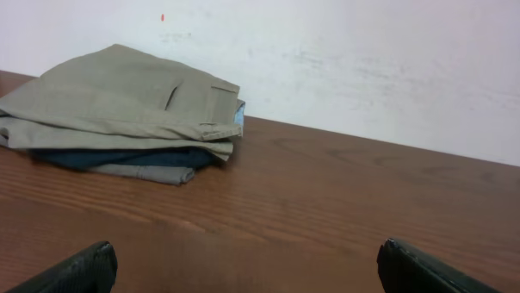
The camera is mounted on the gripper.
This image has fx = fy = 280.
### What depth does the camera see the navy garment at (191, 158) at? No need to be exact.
I'd estimate 0.38 meters.

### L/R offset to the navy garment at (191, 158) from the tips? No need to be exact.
Something like 0.08 meters to the left.

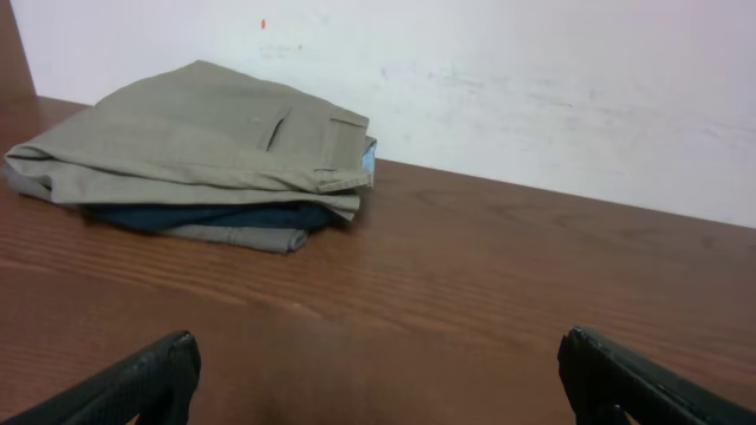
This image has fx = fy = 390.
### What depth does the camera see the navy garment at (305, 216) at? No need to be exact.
I'd estimate 0.38 meters.

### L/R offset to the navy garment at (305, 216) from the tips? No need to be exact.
Something like 0.07 meters to the left.

